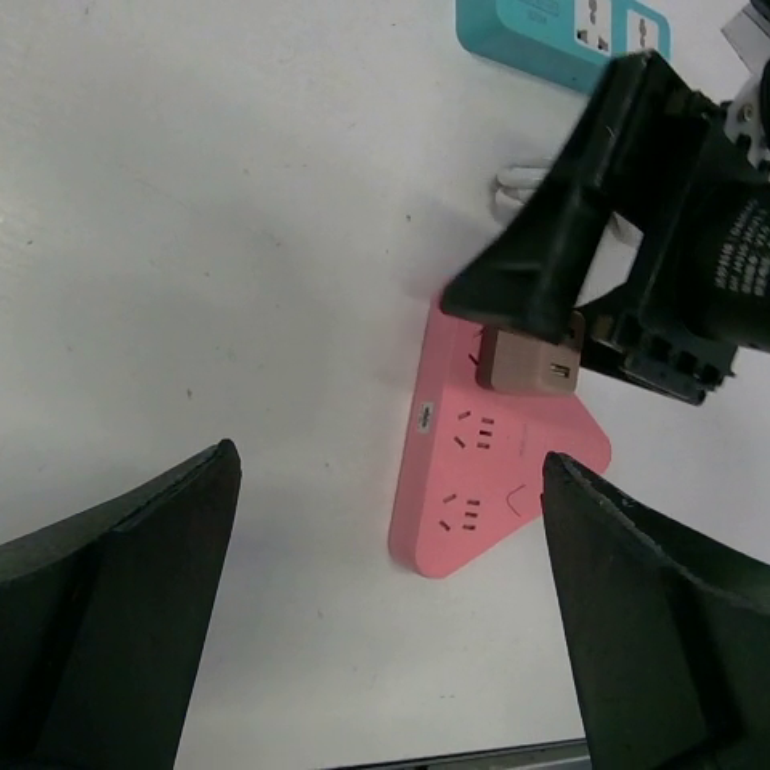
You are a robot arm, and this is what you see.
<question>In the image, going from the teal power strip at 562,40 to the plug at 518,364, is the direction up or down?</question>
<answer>down</answer>
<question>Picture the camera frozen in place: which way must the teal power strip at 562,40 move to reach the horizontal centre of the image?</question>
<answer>left</answer>
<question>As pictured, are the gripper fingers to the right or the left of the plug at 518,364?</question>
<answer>left</answer>
